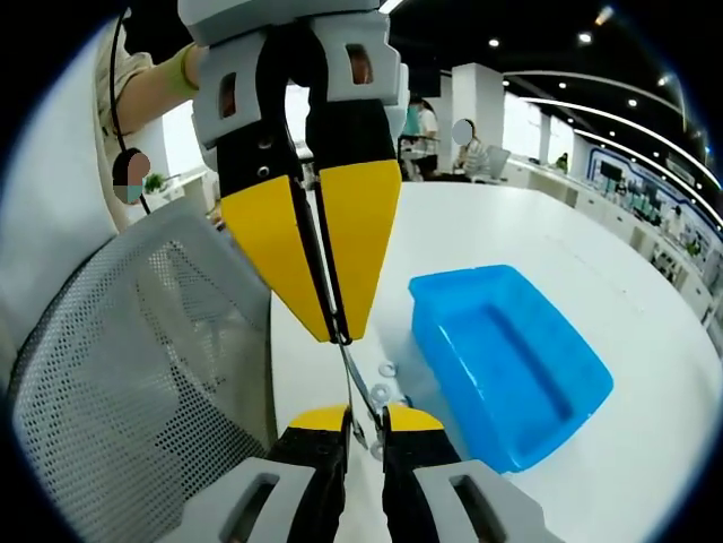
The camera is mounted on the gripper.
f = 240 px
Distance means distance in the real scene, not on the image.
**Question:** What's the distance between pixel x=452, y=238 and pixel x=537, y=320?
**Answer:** 23.9cm

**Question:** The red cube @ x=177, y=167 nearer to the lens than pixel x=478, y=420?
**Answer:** Red cube not visible

